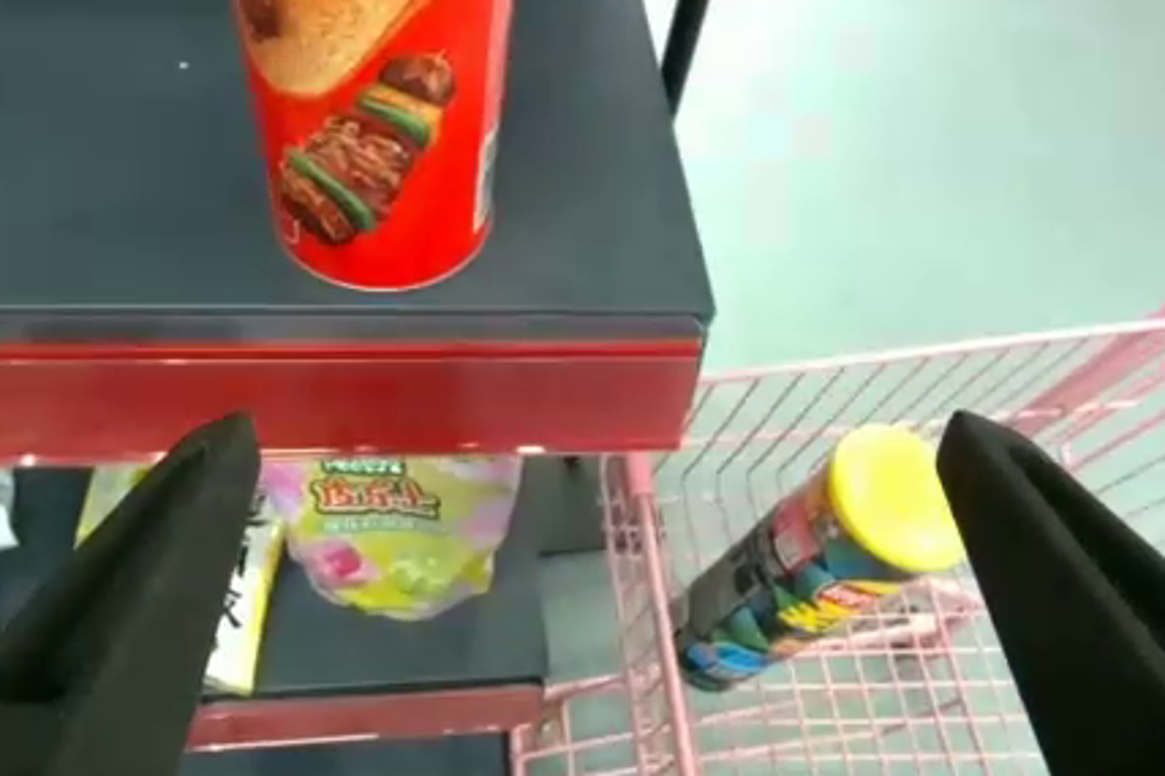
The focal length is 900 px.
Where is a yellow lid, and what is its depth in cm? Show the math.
Pixel: (888, 496)
Edges: (868, 425), (910, 569)
Size in the image = √((910 - 868)² + (569 - 425)²) = 150 px
Physical size ≈ 6.7 cm
Depth = focal length · physical size / size in the image = 900 · 6.7 / 150 = 40.2 cm
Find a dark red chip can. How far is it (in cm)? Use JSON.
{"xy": [374, 55], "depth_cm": 18.7}
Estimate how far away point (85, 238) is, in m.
0.26
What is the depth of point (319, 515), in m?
0.57
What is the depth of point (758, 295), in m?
1.57
